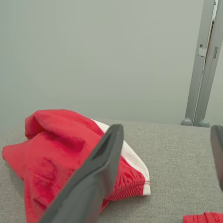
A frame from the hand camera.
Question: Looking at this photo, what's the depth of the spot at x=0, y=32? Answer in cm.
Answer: roughly 77.4 centimeters

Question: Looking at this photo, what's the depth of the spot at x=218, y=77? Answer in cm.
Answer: roughly 67.8 centimeters

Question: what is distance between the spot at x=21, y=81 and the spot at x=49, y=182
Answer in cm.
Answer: roughly 69.2 centimeters

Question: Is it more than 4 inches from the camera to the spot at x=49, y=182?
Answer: yes

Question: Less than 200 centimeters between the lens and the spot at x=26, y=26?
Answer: yes

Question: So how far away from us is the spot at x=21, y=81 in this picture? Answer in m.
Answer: roughly 0.835 meters

